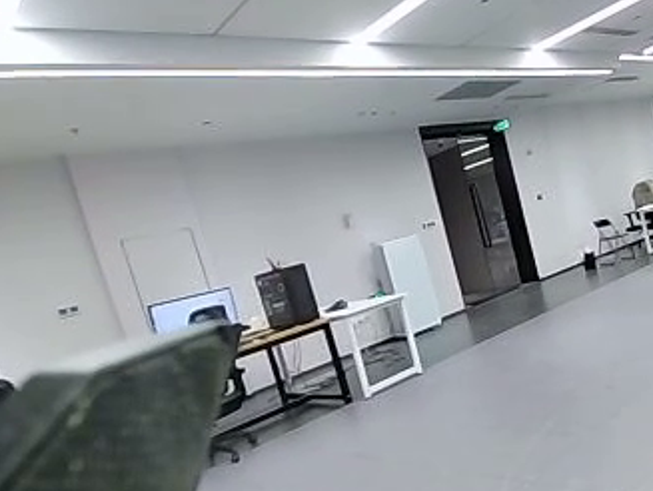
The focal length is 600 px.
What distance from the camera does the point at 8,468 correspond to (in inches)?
2.25

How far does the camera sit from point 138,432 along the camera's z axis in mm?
70

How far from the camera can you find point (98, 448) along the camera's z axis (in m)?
0.065

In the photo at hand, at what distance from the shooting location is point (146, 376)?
0.073 m

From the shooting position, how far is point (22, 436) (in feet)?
0.200
